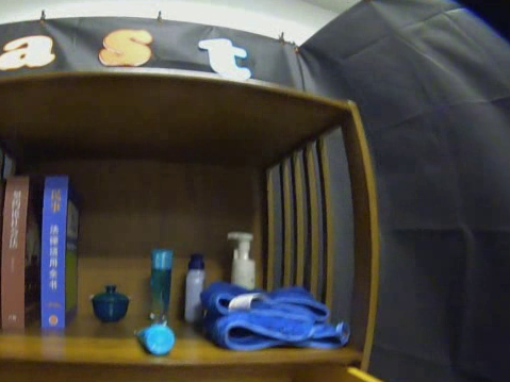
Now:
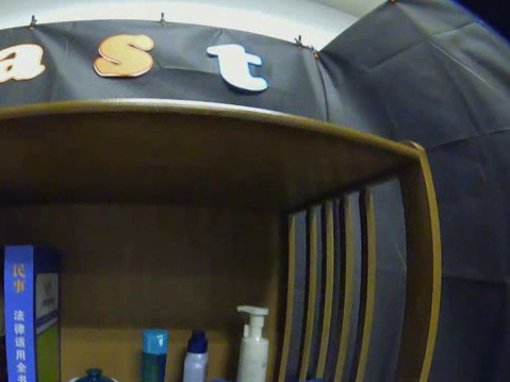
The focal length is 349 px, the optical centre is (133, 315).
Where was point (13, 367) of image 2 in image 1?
[46, 274]
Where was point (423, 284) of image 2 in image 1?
[363, 188]
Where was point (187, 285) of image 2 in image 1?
[185, 225]
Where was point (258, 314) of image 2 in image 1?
[244, 239]
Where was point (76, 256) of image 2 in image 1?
[92, 199]
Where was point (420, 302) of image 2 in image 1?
[363, 201]
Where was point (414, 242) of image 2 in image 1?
[354, 162]
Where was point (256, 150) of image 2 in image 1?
[236, 107]
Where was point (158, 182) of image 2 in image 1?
[163, 136]
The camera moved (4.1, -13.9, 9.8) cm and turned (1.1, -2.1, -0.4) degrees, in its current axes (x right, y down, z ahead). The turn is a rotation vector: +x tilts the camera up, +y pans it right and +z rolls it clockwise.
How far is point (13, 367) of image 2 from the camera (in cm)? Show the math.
In image 1: (46, 274)
Lens distortion: too large to triangulate
Estimated depth ≈ 43.0 cm
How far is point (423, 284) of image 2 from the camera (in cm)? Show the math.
In image 1: (363, 188)
Lens distortion: too large to triangulate
Estimated depth ≈ 22.6 cm
